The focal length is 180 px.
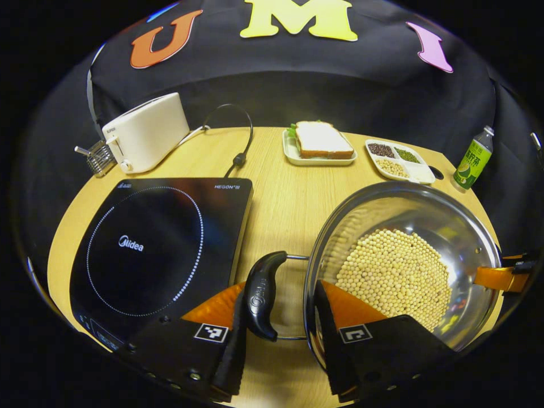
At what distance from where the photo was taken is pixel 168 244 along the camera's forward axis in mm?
163

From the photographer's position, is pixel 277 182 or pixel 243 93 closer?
pixel 277 182

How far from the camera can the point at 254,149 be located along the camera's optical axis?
1.231 feet

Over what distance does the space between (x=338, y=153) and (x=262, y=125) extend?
313 mm

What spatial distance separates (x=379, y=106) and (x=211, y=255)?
609 mm

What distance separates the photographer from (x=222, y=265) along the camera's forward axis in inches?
5.93

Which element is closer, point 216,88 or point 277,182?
point 277,182

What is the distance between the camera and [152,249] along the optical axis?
0.16 m

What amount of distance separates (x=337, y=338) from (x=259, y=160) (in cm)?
33.6

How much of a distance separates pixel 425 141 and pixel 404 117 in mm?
152

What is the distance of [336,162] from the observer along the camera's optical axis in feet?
1.02

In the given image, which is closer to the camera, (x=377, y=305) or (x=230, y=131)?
(x=377, y=305)

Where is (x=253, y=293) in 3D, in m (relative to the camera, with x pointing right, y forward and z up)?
(-0.014, 0.110, -0.069)

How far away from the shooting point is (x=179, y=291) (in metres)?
0.13

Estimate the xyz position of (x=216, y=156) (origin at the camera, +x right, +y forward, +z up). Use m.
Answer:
(-0.120, 0.364, 0.114)

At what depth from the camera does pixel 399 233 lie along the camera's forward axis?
19.6 cm

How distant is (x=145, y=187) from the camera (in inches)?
9.08

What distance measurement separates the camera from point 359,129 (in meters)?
0.49

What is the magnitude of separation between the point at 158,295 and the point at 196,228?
90 mm

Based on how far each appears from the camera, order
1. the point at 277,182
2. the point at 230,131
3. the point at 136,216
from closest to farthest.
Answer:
the point at 136,216
the point at 277,182
the point at 230,131

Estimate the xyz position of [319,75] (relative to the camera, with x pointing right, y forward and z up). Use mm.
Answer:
(120, 374, 412)

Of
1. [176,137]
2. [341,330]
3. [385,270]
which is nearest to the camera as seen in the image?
[341,330]
